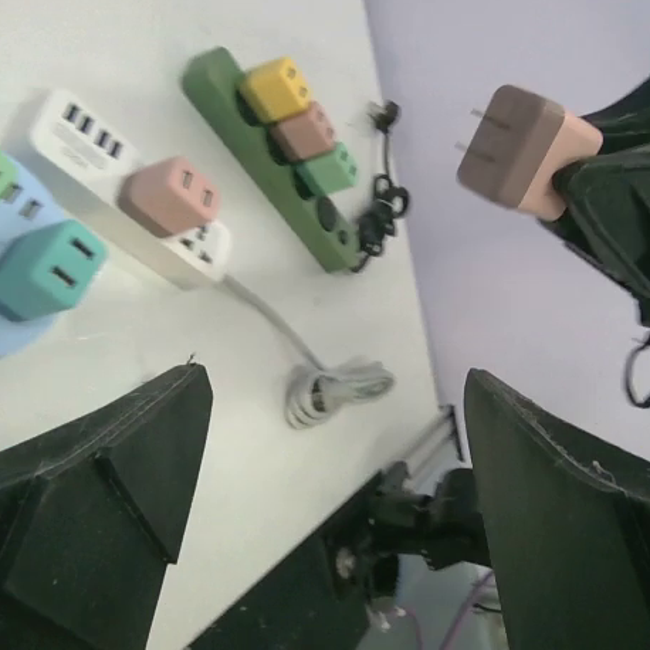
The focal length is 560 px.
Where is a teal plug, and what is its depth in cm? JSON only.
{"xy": [43, 274], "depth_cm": 23.9}
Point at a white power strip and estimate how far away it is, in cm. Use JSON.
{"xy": [65, 142], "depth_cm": 30.7}
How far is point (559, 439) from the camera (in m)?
0.092
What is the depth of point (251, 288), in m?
0.481
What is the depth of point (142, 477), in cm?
10.2
